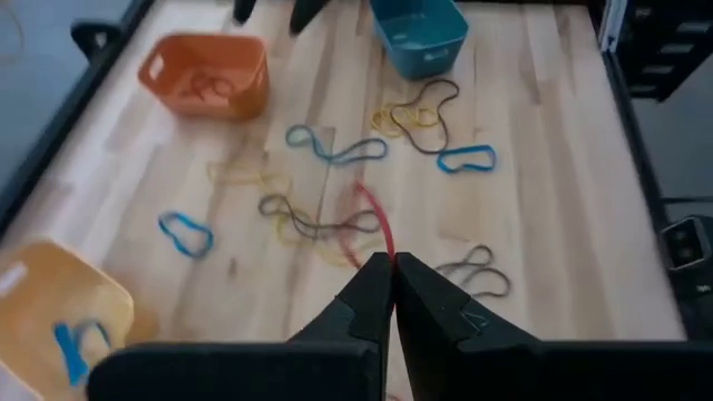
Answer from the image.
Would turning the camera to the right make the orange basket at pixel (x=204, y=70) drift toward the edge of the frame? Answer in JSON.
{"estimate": "yes"}

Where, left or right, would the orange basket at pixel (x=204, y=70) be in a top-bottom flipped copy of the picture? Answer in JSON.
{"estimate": "left"}

